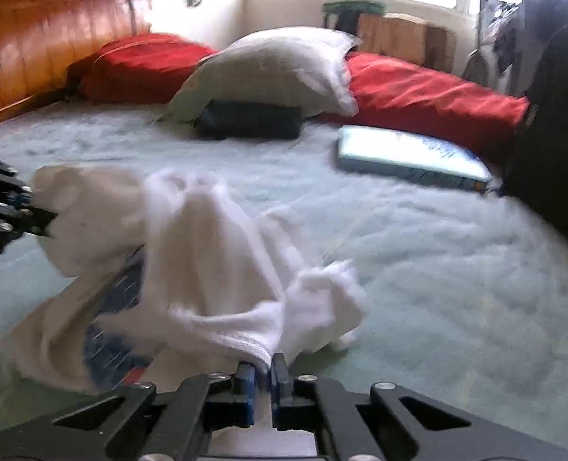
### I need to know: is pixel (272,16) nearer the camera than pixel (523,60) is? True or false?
False.

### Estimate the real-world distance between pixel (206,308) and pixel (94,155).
55.8 centimeters.

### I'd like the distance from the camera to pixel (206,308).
15.4 centimeters.

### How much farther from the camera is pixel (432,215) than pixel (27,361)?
26.4 centimeters.

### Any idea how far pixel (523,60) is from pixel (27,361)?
196.7 centimeters.

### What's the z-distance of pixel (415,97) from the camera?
78.2 centimeters.

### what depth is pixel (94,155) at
57.8 centimeters.

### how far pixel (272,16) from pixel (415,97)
207.2 centimeters.

